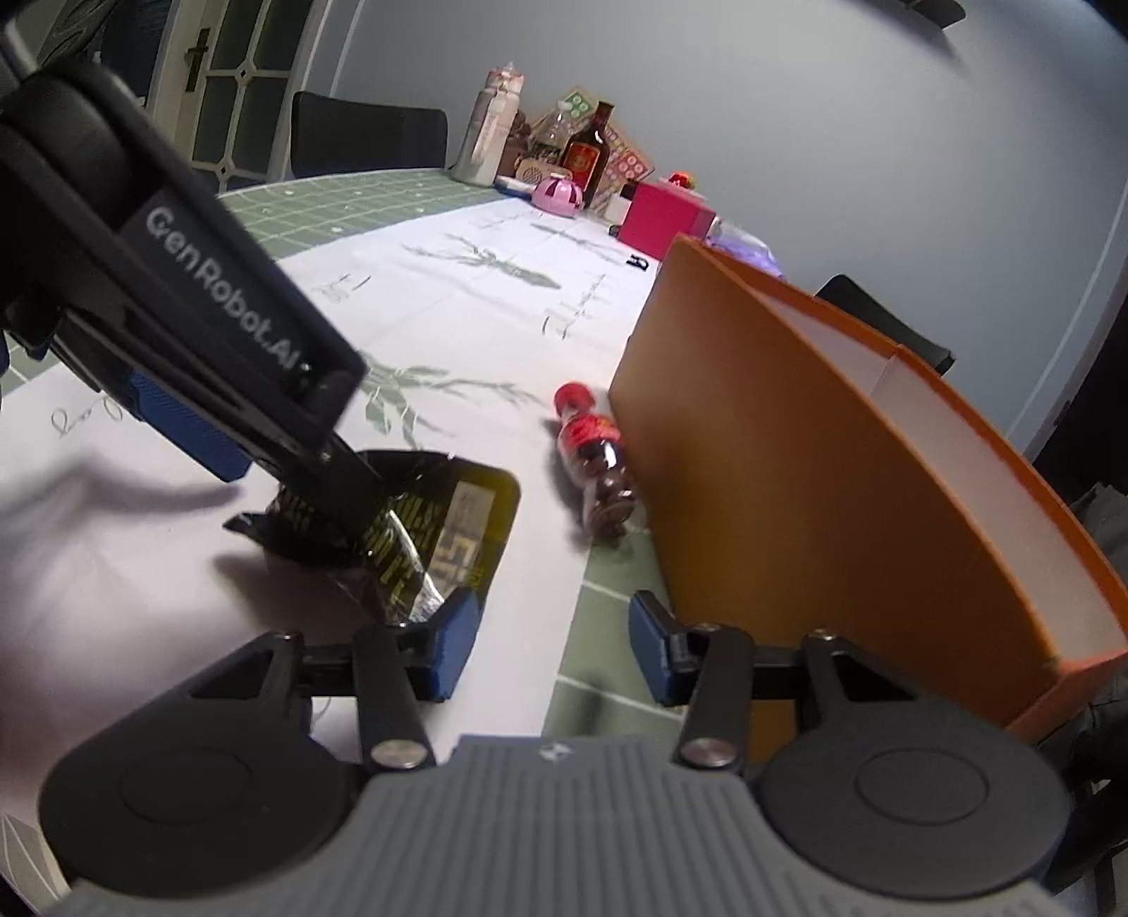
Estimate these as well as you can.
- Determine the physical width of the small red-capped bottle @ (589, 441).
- Roughly 0.03m
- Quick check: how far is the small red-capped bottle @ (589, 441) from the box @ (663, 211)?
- Roughly 0.71m
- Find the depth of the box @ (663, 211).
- Roughly 0.79m
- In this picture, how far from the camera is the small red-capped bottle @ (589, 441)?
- Roughly 0.24m
